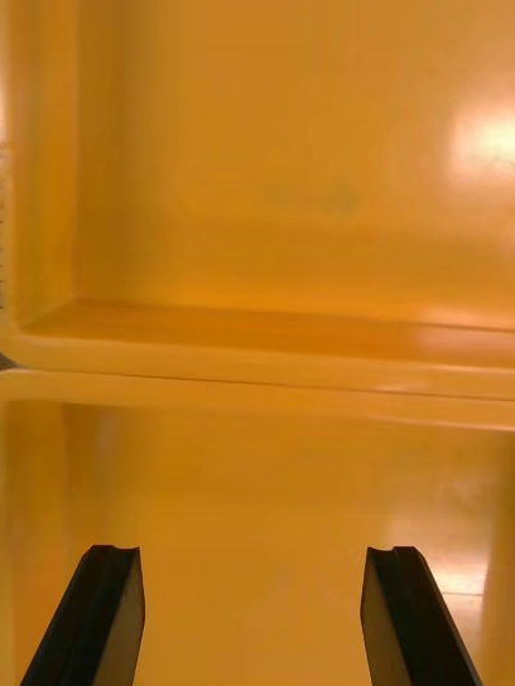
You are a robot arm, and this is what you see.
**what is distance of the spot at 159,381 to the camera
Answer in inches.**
8.8 in or so.

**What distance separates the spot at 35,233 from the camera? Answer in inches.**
It's 8.8 in away.

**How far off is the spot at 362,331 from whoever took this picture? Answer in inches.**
That's 10.5 in.

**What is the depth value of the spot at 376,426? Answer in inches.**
I'd estimate 11.7 in.

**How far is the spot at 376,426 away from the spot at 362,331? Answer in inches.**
Approximately 2.6 in.

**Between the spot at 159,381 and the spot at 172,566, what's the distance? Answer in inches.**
It comes to 6.2 in.

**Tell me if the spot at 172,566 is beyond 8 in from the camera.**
yep

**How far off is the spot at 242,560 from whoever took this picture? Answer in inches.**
It's roughly 12.6 in from the lens.

